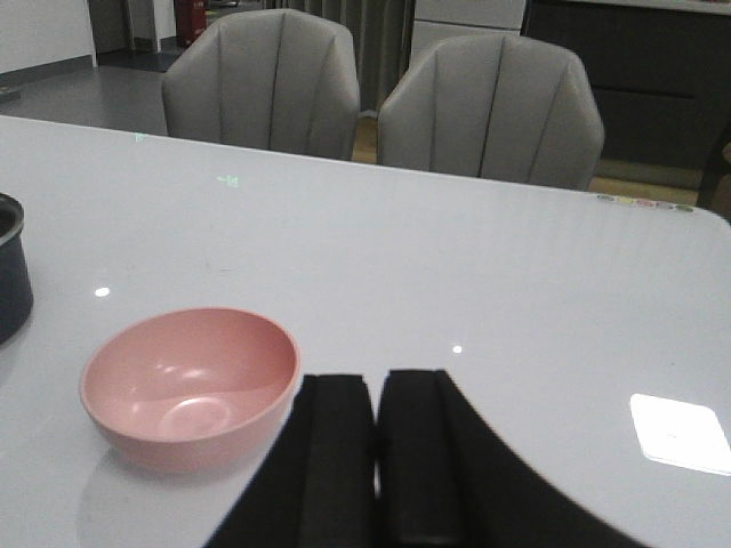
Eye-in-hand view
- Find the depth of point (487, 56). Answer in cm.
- About 127.5 centimeters.
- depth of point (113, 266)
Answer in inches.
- About 22.7 inches.
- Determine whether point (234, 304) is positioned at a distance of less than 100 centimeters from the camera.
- Yes.
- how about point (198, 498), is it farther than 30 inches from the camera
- No.
